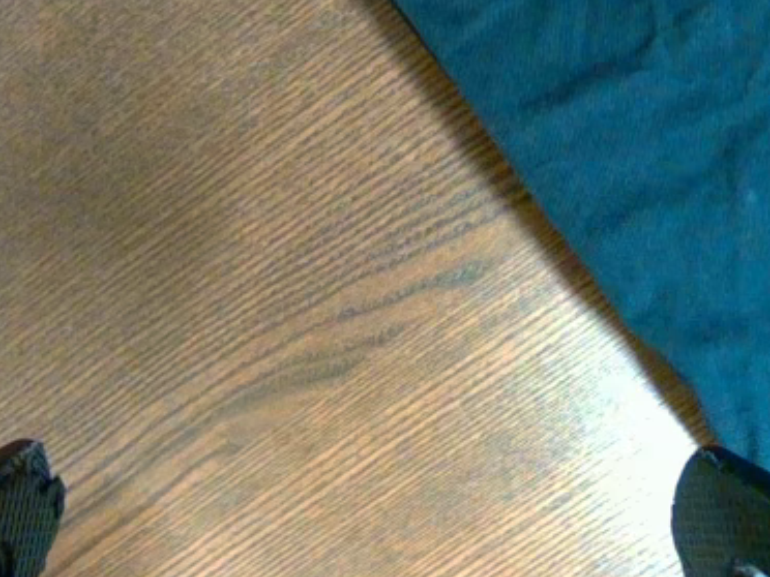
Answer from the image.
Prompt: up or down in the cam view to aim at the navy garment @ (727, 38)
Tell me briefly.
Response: Up.

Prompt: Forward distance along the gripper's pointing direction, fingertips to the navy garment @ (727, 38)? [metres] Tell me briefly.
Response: 0.120 m or so.

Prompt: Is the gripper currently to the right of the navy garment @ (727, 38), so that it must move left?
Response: No.

